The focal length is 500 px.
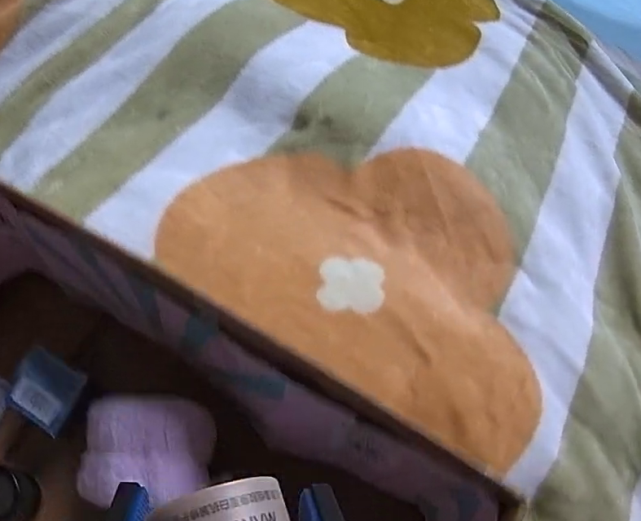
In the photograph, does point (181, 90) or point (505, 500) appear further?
point (181, 90)

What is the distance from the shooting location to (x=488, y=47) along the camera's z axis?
18.70 inches

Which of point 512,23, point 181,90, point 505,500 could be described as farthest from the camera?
point 512,23

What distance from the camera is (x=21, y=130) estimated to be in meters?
0.37

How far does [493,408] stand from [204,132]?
0.28 meters

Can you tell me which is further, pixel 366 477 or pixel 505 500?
pixel 366 477

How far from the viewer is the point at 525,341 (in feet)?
0.97

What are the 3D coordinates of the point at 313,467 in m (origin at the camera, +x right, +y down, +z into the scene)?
(-0.001, 0.100, 0.231)

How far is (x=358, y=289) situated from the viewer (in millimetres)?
299

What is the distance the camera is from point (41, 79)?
39.6 cm

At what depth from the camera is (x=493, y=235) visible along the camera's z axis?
345mm

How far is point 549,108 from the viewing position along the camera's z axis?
0.44 m

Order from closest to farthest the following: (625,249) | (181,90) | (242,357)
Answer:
(242,357)
(625,249)
(181,90)

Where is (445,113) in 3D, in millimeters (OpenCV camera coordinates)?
(109, -128, 409)

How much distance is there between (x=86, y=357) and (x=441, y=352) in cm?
20.2

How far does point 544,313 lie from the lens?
310mm

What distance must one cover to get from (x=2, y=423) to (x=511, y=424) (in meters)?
0.29

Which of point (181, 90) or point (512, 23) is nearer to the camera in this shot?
point (181, 90)

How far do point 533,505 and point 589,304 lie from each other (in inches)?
6.06

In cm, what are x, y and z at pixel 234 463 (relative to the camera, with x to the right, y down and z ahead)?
(-4.1, 9.9, 22.9)

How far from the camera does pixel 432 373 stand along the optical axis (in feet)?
0.89

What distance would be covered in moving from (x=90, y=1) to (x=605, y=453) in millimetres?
586

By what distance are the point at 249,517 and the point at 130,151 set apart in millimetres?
334
